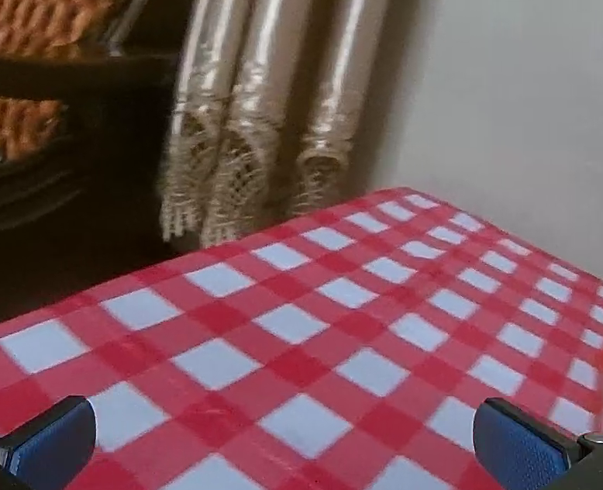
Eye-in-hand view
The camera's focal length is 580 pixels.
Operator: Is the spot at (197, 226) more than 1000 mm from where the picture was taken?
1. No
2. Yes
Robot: 1
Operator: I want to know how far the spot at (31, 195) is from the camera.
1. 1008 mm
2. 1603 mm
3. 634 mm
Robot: 3
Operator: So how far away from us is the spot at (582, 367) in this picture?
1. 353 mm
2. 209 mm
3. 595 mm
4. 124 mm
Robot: 1
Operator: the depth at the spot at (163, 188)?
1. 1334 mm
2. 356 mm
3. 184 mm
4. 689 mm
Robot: 4
